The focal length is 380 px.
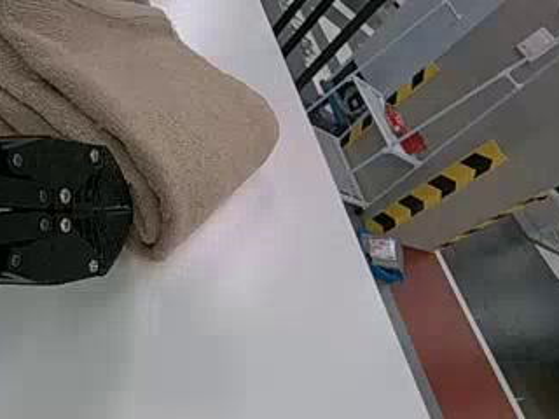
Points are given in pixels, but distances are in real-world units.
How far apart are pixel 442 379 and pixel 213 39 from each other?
2.156m

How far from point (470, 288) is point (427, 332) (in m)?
1.091

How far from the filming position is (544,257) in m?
5.693

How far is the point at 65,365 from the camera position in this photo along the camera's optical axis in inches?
6.84

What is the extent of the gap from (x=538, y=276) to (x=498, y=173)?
11.911 ft

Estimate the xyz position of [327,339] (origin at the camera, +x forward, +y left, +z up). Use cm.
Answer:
(29.7, -3.7, -10.1)

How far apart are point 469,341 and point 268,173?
8.539 ft

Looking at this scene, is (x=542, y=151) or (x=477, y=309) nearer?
(x=542, y=151)

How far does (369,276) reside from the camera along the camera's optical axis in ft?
1.252

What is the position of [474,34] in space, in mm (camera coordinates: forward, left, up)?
(2041, -1023, 928)

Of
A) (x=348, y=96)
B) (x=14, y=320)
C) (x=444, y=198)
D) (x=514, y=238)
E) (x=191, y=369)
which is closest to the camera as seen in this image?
(x=14, y=320)

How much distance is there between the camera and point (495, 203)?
2.300 metres

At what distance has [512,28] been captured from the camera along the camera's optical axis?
6.233 feet

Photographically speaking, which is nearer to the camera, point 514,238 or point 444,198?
point 444,198

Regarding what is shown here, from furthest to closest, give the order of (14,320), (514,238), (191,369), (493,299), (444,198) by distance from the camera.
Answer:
1. (514,238)
2. (493,299)
3. (444,198)
4. (191,369)
5. (14,320)

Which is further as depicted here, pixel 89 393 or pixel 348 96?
pixel 348 96

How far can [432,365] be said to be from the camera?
80.49 inches

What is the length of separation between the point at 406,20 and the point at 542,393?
280.7cm

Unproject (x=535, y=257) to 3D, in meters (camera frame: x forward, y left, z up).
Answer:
(5.276, -3.440, -0.648)

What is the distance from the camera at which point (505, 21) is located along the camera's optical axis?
1935 millimetres

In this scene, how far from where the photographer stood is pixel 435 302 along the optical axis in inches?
97.25

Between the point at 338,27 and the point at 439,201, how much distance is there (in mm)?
3574

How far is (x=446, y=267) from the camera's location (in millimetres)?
2916
